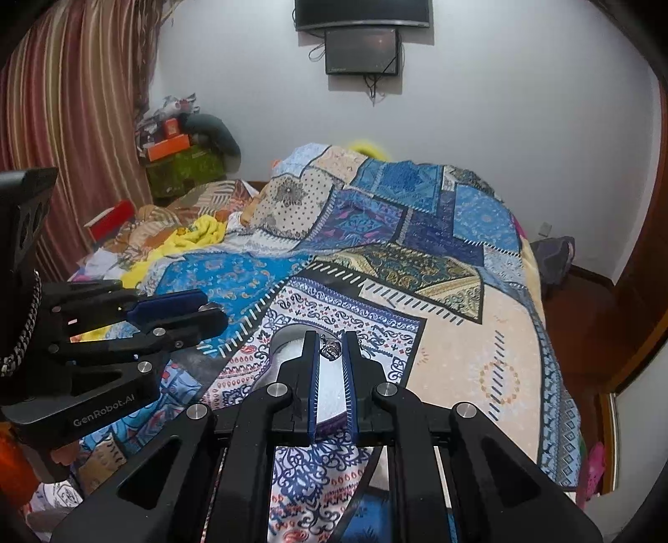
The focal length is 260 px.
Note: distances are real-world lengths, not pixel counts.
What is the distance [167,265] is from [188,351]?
217 mm

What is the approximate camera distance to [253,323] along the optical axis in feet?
0.919

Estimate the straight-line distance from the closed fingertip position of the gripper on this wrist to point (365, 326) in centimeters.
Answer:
15.5

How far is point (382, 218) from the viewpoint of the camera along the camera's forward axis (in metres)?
0.611

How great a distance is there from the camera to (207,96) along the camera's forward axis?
4.656ft

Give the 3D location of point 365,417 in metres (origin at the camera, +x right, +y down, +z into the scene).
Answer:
(0.012, 0.043, 0.070)

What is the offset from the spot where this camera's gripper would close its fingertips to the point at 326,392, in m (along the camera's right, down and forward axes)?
(0.000, 0.057, 0.064)

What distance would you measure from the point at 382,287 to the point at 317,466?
0.712 ft

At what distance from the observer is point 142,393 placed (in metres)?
0.077

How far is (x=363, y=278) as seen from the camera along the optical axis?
31.8cm

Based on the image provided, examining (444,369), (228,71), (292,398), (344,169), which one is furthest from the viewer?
(228,71)

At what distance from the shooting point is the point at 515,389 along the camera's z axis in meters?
0.202

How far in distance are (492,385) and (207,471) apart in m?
0.271

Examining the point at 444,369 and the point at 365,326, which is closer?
the point at 444,369

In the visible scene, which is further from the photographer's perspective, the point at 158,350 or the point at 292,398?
the point at 158,350

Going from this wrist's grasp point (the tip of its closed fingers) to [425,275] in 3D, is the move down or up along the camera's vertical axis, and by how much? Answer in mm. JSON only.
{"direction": "up", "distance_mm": 38}

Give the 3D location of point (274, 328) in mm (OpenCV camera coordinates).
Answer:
(-56, 58, 280)

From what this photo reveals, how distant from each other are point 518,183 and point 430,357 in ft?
4.844

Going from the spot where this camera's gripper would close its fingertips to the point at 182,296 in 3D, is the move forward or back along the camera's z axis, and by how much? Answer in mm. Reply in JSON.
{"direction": "forward", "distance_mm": 24}

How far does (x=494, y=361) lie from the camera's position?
0.769ft

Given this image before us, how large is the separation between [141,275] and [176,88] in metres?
1.971

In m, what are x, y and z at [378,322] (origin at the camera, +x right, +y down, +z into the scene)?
(0.060, 0.052, 0.280)

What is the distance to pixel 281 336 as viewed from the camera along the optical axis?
0.223m

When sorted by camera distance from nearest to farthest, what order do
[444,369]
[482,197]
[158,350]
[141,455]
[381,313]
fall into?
1. [141,455]
2. [158,350]
3. [444,369]
4. [381,313]
5. [482,197]

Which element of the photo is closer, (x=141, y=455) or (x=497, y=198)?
(x=141, y=455)

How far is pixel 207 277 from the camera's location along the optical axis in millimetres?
344

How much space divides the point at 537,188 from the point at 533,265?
1.022m
